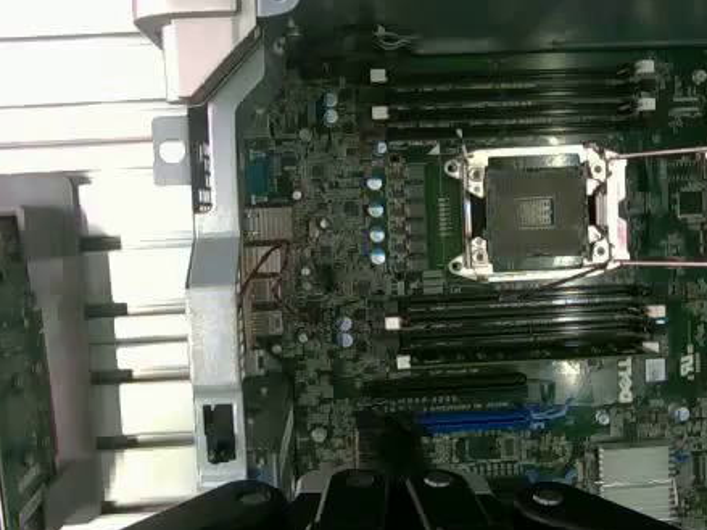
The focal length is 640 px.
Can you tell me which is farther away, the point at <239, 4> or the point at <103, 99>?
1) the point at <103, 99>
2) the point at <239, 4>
1
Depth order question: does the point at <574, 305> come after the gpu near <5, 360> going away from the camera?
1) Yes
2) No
1
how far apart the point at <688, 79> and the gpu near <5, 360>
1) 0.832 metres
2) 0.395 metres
2
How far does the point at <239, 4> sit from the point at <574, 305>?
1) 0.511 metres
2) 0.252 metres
2
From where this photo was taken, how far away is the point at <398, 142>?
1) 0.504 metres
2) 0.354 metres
2
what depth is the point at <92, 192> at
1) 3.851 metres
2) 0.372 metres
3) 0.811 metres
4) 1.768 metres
2
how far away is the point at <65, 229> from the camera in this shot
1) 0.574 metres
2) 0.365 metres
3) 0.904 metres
2
